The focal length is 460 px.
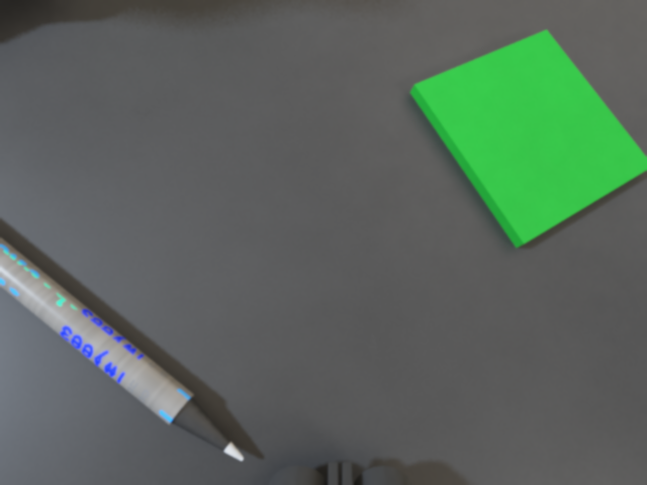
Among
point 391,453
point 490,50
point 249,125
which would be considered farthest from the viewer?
point 490,50

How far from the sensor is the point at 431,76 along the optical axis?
16.1 centimetres

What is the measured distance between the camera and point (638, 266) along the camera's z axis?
0.496ft

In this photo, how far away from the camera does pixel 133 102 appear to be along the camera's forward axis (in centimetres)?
13.8

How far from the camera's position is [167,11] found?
151 mm

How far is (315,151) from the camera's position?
0.14 m

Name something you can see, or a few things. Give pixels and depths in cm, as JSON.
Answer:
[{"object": "pen", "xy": [107, 348], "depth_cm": 10.8}, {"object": "tile", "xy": [530, 134], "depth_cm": 15.5}]

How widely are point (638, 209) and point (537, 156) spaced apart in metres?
0.04

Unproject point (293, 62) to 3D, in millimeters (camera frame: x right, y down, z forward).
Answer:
(-10, -60, 153)

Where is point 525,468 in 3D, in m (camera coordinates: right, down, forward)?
(0.054, 0.061, 0.124)

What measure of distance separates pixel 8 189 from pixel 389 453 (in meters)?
0.12

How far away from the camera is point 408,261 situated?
13.7 cm

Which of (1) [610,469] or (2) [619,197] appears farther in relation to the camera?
(2) [619,197]

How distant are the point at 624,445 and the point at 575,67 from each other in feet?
0.42

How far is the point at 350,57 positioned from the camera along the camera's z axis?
15.8 centimetres

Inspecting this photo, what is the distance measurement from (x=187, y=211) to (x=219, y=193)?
11 millimetres

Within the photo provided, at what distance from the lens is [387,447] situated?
0.393ft
